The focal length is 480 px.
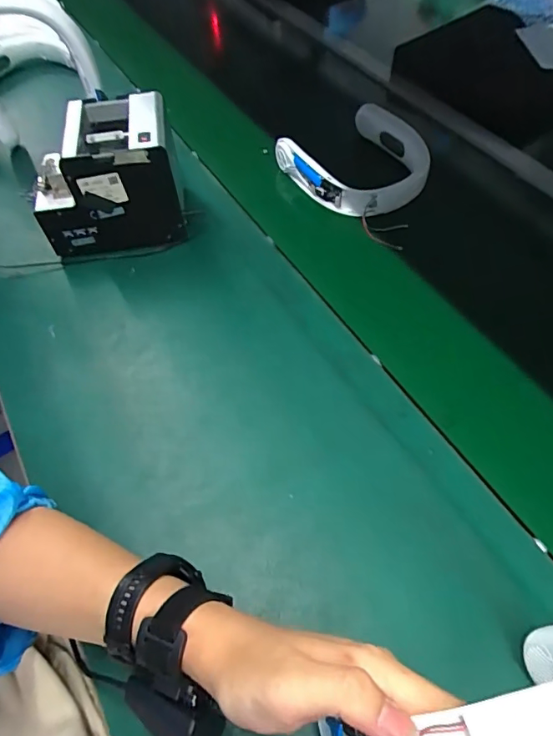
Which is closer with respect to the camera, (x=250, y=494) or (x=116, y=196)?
(x=250, y=494)

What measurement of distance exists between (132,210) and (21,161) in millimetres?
355

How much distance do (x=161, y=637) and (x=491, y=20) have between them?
1.226 metres

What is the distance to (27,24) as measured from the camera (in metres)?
0.906

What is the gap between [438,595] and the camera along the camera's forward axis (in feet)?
1.381

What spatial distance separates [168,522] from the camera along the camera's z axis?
1.552 feet

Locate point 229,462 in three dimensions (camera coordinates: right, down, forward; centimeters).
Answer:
(-4.9, 9.9, 50.1)

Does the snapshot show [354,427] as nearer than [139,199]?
Yes

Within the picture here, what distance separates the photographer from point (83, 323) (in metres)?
0.608

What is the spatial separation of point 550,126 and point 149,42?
925 millimetres

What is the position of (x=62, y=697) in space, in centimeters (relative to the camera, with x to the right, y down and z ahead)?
(-18.7, 28.8, 41.9)

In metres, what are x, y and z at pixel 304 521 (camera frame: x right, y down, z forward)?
(0.027, 0.148, 0.460)

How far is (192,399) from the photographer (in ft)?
1.815

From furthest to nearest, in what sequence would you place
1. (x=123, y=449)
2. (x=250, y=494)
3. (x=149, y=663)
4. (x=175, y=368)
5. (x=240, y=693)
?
(x=175, y=368), (x=123, y=449), (x=250, y=494), (x=149, y=663), (x=240, y=693)

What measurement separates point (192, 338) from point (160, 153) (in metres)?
0.221

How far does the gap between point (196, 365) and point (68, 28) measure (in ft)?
1.776

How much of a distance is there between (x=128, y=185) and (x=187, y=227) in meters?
0.109

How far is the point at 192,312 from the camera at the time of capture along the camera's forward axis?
0.628 metres

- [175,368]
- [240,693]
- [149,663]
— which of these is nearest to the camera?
[240,693]

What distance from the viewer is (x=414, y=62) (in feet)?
3.274

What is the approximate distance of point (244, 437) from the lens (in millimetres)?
518

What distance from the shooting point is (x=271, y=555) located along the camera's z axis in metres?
0.450

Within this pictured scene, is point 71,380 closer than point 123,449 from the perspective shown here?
No
